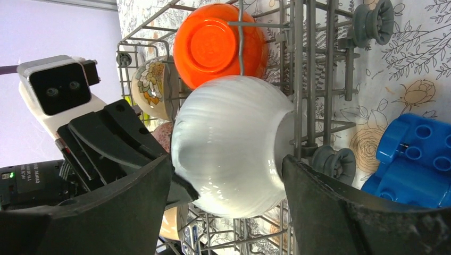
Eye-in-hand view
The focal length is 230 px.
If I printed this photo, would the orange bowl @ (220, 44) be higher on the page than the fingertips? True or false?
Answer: True
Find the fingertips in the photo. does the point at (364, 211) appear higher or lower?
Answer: Lower
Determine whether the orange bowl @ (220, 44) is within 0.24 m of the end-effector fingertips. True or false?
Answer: True
